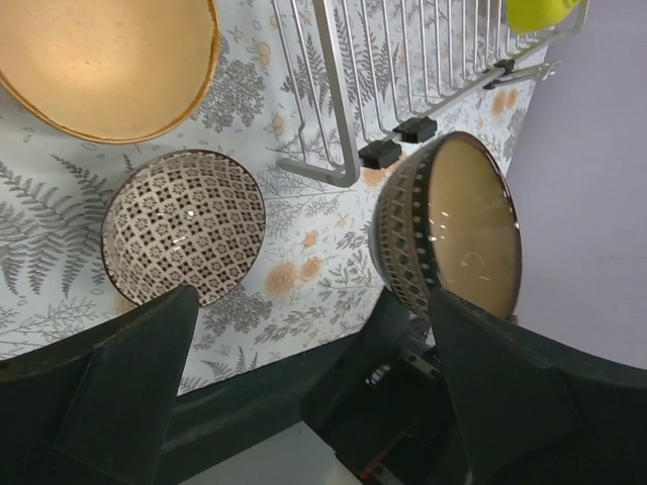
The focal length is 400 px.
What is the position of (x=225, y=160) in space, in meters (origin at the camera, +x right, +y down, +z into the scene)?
(-0.060, -0.057, 0.264)

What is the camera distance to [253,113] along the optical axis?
33.2 cm

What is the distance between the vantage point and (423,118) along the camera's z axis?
36.3cm

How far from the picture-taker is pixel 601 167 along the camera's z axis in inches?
25.51

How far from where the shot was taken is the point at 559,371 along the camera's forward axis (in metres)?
0.070

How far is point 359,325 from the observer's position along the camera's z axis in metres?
0.563

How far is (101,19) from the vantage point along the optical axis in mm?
231

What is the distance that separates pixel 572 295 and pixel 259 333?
58.3 cm

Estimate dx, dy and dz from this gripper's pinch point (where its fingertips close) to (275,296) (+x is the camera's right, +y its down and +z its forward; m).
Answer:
(-0.042, 0.036, 0.279)

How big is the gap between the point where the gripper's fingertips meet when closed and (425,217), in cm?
7.3

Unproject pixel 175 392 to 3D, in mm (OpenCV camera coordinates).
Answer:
(-46, 48, 128)

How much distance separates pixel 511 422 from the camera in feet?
0.283

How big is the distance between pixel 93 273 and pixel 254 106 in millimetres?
182

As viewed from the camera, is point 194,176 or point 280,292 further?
point 280,292

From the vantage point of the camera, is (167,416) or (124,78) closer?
(167,416)

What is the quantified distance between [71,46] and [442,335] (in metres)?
0.253

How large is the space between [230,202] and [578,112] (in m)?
0.649

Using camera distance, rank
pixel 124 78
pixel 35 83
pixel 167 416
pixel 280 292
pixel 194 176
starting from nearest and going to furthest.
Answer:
pixel 167 416 < pixel 35 83 < pixel 124 78 < pixel 194 176 < pixel 280 292

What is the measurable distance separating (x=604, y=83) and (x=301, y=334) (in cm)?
62.8

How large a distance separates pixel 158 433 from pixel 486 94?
0.606m

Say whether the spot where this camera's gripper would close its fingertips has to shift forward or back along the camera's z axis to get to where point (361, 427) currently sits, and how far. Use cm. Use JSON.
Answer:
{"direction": "forward", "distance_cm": 11.0}

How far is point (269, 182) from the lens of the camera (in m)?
0.369

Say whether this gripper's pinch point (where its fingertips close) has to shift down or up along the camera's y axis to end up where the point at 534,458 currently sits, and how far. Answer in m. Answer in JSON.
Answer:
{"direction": "down", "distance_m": 0.024}

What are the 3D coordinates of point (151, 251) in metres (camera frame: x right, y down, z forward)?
(-0.125, 0.004, 0.300)

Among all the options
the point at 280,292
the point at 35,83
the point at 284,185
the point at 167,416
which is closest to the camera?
the point at 167,416

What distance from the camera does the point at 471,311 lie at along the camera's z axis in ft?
0.369
